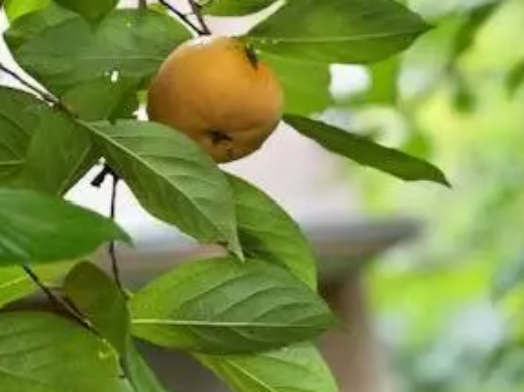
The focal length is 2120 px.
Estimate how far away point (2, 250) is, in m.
0.545
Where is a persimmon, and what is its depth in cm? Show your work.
Pixel: (218, 97)
Opposite edges: (159, 68), (276, 124)
Size in pixels = sqrt((276 - 159)^2 + (124 - 68)^2) = 130 px
Physical size: about 4.6 cm
Depth = focal length * physical size / size in pixels = 2120 * 4.6 / 130 = 75.0 cm
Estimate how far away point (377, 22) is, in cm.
77.0
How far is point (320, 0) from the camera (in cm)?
76.8
